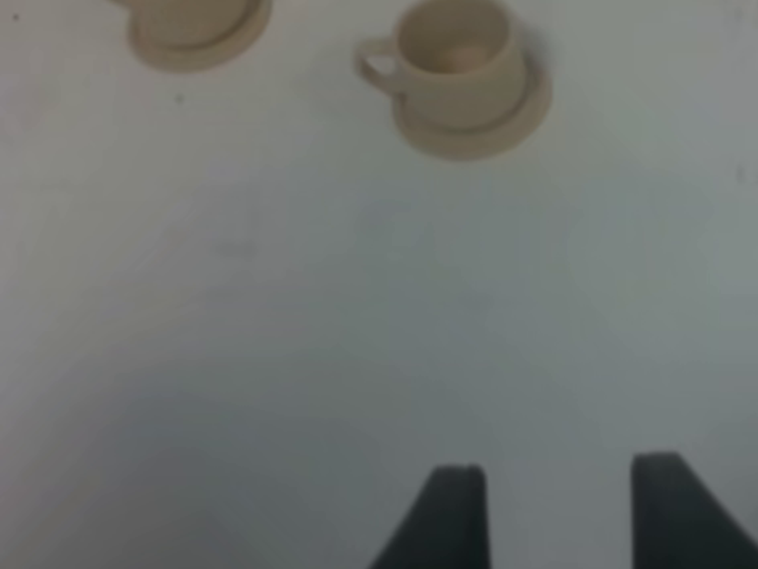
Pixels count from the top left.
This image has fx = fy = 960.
Operator: What forward distance along the tool axis separates the fingertips from the cup near <455, 52>?
Robot: Roughly 297 mm
Operator: How far do the fingertips need to slide left or right to match up with the cup near <455, 52>?
Robot: Left: 26 mm
